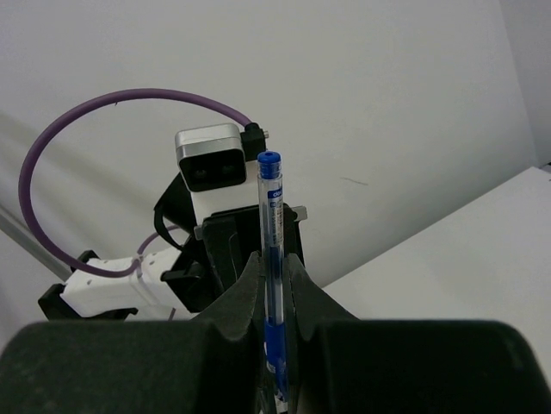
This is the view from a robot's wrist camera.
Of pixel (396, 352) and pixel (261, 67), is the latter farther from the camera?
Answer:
yes
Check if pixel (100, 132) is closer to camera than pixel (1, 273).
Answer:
yes
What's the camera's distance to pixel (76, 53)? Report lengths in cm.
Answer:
63.6
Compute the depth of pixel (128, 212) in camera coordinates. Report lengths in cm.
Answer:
79.0
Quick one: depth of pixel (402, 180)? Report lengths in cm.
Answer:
84.7
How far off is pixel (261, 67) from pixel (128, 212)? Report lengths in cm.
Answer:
44.5
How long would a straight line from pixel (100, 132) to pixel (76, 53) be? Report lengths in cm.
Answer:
15.2
